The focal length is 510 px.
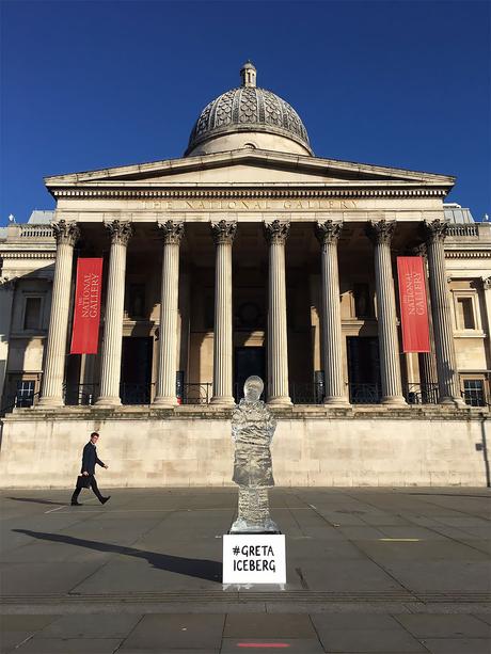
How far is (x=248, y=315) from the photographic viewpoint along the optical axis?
3512cm

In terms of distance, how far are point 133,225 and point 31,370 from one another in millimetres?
13589

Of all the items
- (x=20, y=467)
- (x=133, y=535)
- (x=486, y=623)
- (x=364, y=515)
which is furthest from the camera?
(x=20, y=467)

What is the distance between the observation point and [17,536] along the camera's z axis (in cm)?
1097

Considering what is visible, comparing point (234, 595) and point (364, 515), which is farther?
point (364, 515)

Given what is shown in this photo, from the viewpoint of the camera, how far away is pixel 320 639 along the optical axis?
16.7 feet

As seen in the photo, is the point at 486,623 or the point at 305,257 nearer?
the point at 486,623

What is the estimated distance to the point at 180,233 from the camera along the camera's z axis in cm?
2806

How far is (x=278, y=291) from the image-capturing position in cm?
2708

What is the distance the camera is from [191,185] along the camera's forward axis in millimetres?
27984

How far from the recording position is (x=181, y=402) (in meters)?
29.6

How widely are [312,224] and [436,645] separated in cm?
2518

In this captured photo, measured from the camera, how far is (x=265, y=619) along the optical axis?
5.66 m

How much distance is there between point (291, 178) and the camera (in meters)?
28.7

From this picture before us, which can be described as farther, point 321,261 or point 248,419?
point 321,261

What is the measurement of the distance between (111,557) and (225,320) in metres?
18.3

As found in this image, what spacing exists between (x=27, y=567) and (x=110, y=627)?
11.4 feet

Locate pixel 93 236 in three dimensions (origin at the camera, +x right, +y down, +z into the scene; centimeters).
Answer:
(-910, -543, 3048)

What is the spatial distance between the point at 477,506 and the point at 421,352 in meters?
13.0

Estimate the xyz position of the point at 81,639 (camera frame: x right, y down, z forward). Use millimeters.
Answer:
(-1636, 3122, 5086)

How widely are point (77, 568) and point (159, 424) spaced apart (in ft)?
53.2

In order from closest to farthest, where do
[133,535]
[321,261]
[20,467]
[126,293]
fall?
1. [133,535]
2. [20,467]
3. [321,261]
4. [126,293]

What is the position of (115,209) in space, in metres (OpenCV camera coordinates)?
(-7.21, -6.53, 28.33)
